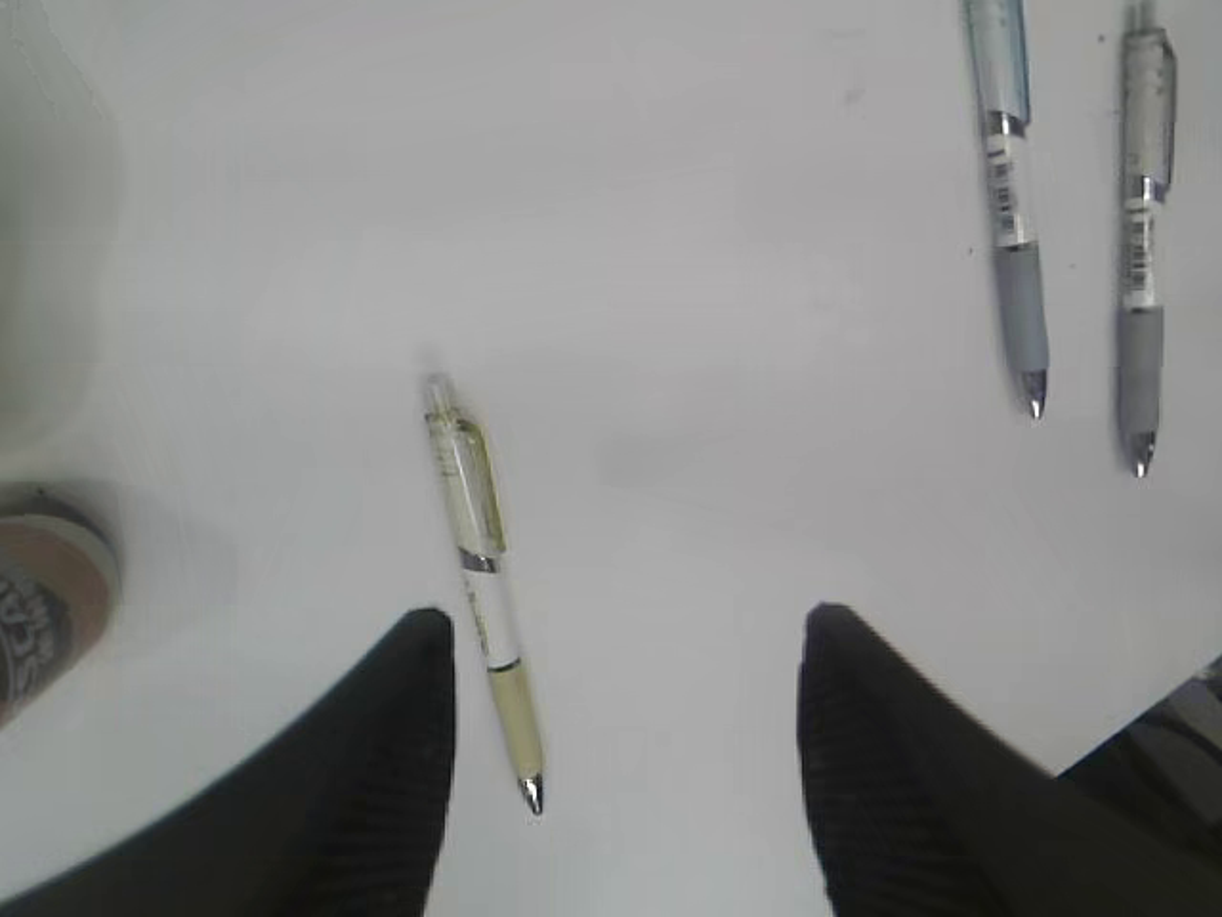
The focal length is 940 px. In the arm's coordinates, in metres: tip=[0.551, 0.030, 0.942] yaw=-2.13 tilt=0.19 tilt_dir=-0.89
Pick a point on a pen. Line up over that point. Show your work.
Pen: at (461, 449)
Where the gripper would land: (587, 420)
Gap right in the image ≈ -0.039 m
Gap up in the image ≈ -0.008 m
Image right, in the arm's axes = (cos(yaw), sin(yaw)) = (cos(-2.13), sin(-2.13)) = (-0.531, -0.848)
Image up, in the arm's axes = (-sin(yaw), cos(yaw)) = (0.848, -0.531)
Move = gap right * image right + gap up * image up = -0.039 * (-0.531, -0.848) + (-0.008) * (0.848, -0.531) = (0.014, 0.037) m
New position = tip + move = (0.551, 0.030) + (0.014, 0.037) = (0.565, 0.067) m
Length of the move = sqrt(0.014^2 + 0.037^2) = 0.040 m
Lined up to begin with (within 0.02 m)? 0.040 >= 0.02, so no
